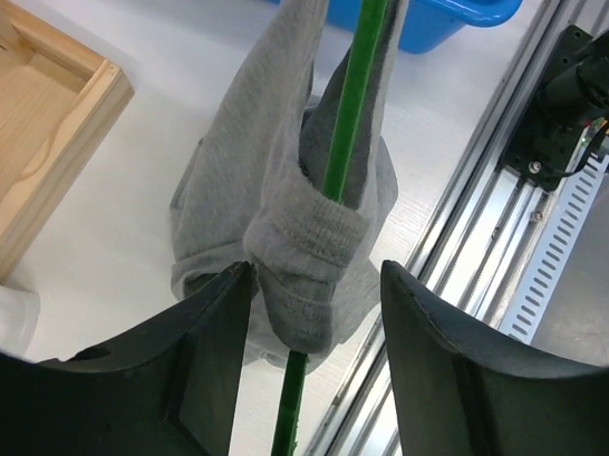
I'm trying to figure out if the spot at pixel (411, 338) or the spot at pixel (485, 127) is closer to the camera. Which?
=> the spot at pixel (411, 338)
The spot at pixel (445, 318) or the spot at pixel (112, 44), farther from camera?
=> the spot at pixel (112, 44)
Need depth of the spot at pixel (476, 343) from the camera. Don't use digits.
=> eight centimetres
For my depth test, please say which of the spot at pixel (590, 65) and the spot at pixel (40, 419) is the farther object.
=> the spot at pixel (590, 65)
